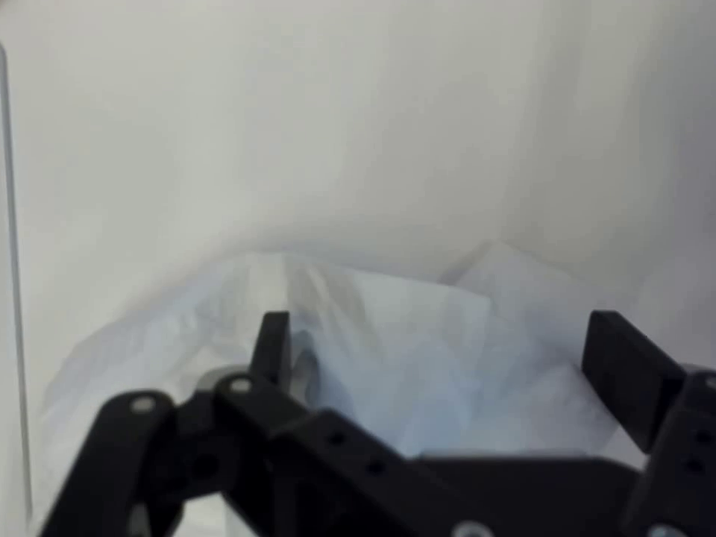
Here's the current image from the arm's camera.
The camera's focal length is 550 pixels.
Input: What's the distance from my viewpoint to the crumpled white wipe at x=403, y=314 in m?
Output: 0.177
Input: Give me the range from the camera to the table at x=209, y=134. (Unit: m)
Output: 0.178
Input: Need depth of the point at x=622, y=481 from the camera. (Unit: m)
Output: 0.091
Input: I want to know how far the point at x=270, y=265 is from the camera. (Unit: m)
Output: 0.183
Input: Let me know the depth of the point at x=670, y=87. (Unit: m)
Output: 0.175
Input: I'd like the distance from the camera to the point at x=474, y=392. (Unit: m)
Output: 0.177
